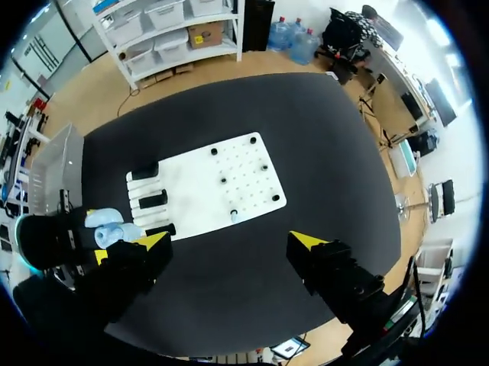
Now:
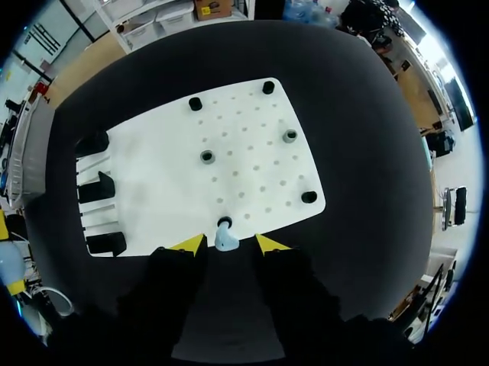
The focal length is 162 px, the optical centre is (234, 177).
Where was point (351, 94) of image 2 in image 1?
[308, 132]
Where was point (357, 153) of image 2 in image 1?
[309, 171]
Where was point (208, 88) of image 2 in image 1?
[218, 141]
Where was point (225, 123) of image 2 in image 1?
[230, 162]
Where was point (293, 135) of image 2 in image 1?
[266, 167]
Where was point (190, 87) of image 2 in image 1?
[205, 137]
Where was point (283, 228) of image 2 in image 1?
[264, 215]
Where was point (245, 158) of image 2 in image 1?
[242, 180]
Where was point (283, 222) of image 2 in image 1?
[263, 211]
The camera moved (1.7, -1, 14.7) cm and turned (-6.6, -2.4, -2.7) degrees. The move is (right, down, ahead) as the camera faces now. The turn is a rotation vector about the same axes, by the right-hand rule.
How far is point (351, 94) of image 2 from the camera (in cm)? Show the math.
Same point in image 1: (308, 132)
Lens distortion: too large to triangulate
Estimated depth ≈ 16.8 cm
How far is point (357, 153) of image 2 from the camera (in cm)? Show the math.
Same point in image 1: (309, 171)
Lens distortion: too large to triangulate
Estimated depth ≈ 15.6 cm
